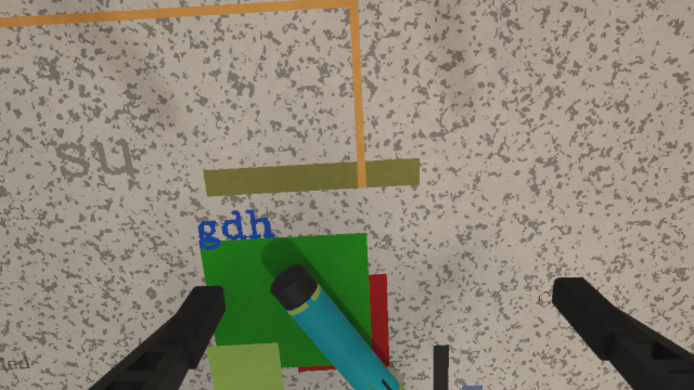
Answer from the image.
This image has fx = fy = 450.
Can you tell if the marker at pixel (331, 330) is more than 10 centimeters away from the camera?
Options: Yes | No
Yes

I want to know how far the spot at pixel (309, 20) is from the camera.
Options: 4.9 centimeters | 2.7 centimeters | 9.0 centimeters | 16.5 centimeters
16.5 centimeters

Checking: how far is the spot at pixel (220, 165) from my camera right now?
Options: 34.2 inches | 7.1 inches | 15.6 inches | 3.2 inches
7.1 inches

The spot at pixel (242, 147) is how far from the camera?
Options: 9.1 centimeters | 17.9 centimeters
17.9 centimeters

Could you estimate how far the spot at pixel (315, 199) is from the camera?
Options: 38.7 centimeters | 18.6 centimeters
18.6 centimeters

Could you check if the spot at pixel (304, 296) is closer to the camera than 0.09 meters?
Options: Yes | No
No

